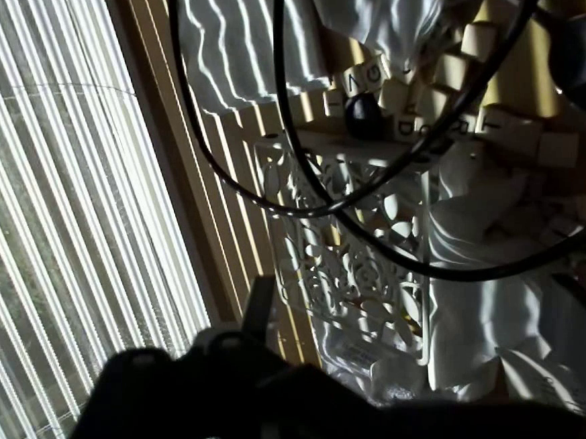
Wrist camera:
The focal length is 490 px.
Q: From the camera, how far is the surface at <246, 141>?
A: 0.46 m
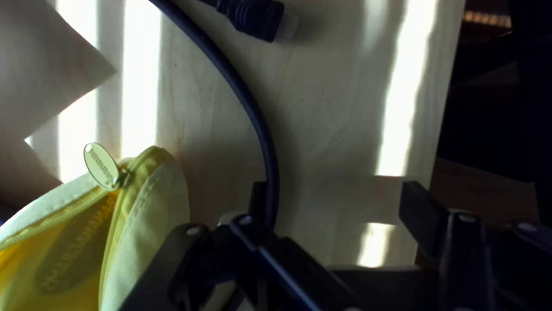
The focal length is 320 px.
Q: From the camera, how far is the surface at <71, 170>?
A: 0.17 m
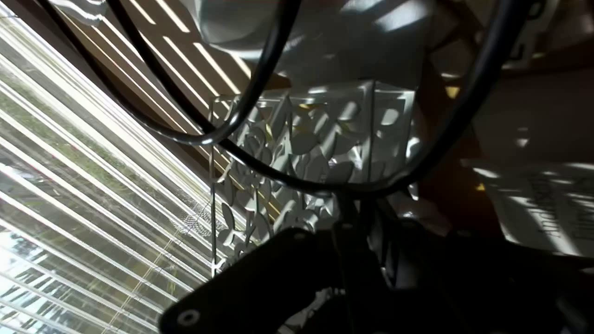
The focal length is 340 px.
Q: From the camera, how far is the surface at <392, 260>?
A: 0.13 m
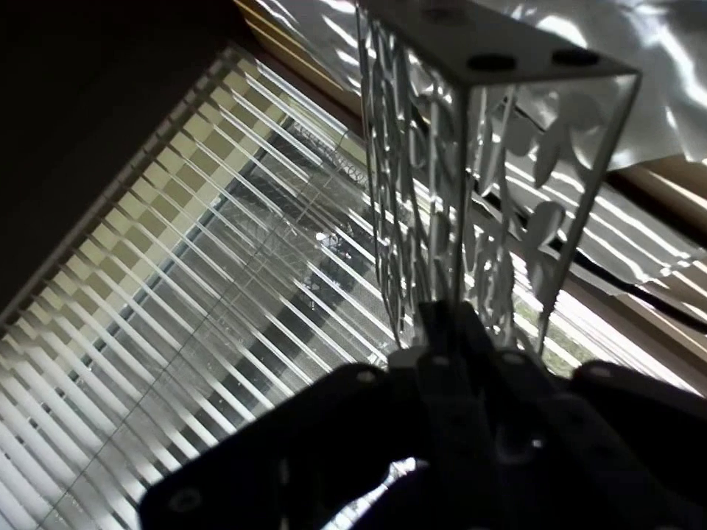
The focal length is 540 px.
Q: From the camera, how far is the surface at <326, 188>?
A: 0.57 m
